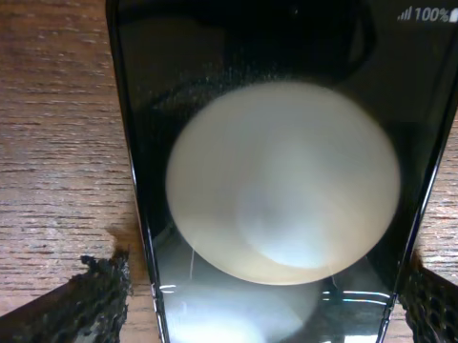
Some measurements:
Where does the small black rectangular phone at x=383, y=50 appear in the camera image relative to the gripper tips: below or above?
Above.
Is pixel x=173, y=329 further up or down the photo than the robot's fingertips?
Down.
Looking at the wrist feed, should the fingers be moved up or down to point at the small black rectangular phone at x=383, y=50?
Up.
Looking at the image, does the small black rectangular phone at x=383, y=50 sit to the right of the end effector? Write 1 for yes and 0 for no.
1
